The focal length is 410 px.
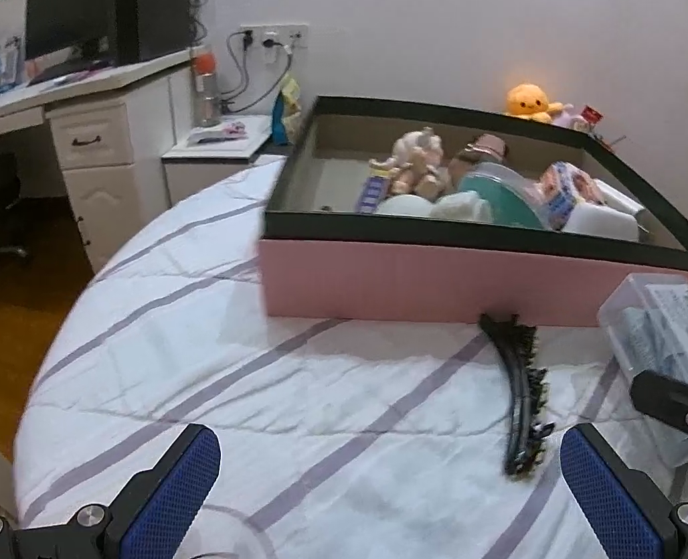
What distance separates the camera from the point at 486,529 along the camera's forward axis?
0.122m

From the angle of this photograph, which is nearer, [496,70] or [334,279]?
[334,279]

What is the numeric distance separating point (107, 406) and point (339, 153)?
30.3 cm

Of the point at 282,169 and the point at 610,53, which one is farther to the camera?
the point at 610,53

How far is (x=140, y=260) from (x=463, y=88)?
1.338 metres

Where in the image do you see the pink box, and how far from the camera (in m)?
(464,283), 0.197 m

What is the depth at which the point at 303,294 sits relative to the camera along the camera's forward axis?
20.5 cm

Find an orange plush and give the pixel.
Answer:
(531,102)

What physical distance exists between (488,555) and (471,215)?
15.4 cm

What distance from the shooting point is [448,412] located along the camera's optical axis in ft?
0.542

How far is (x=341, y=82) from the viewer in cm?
133.6

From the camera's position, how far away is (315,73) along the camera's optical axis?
1327 millimetres

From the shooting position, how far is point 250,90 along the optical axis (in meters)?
1.374

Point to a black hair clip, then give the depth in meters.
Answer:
(521, 397), 0.164 meters

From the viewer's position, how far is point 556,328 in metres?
0.211

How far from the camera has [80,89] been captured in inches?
34.42

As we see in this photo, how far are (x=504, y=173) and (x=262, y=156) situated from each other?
1068mm

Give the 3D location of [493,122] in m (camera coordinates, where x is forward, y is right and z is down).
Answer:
(0.368, 0.144, -0.157)

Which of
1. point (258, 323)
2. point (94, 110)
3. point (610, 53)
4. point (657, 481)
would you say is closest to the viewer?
point (657, 481)

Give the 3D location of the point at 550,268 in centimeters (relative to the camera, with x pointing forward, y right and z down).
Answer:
(18.8, 10.3, -0.7)
